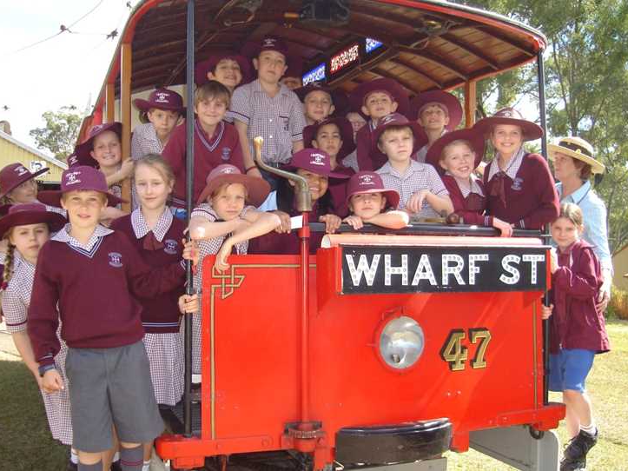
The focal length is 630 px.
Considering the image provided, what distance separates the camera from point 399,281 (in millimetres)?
2910

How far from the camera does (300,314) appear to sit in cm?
288

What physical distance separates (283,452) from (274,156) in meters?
2.00

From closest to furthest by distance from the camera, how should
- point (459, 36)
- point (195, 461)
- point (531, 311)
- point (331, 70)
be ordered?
point (195, 461)
point (531, 311)
point (459, 36)
point (331, 70)

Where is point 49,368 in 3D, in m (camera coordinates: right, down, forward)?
(-1.15, 0.58, 2.72)

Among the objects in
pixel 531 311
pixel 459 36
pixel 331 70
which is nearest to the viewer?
pixel 531 311

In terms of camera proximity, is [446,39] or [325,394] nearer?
[325,394]

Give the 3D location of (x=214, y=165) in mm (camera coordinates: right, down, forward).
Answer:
(-575, -402, 3613)

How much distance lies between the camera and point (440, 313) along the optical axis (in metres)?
3.20

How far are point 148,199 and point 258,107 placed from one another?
1.61 meters

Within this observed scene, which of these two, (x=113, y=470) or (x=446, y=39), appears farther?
(x=446, y=39)

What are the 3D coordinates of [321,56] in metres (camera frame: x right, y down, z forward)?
(0.07, -1.54, 5.42)

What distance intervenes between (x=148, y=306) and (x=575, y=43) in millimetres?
21497

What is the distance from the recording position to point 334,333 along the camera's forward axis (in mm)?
2967

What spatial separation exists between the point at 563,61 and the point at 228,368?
2247 cm

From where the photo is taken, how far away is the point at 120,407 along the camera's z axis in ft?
9.15

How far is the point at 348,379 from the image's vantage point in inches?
118

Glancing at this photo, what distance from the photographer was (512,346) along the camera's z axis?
3.42 metres

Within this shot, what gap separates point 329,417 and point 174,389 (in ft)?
2.73

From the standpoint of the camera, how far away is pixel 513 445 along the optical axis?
12.3ft

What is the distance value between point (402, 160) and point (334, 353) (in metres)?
1.34

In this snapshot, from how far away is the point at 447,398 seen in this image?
10.6 feet
